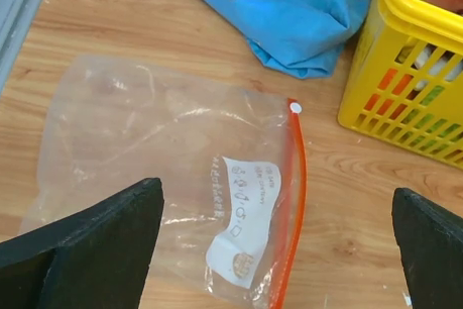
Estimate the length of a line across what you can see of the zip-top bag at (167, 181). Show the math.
Actual size ≈ 29.3 cm
Opposite edges: (41, 151), (303, 215)
Size in the image = √((303 - 41)² + (215 - 151)²) = 270 px
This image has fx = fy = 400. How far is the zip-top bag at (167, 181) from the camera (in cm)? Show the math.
Depth = focal length · actual size / size in the image = 400 · 29.3 / 270 = 43.4 cm
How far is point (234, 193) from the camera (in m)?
0.366
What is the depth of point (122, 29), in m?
0.504
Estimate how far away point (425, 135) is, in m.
0.444
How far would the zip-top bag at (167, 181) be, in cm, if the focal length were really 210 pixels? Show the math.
Depth = focal length · actual size / size in the image = 210 · 29.3 / 270 = 22.8 cm
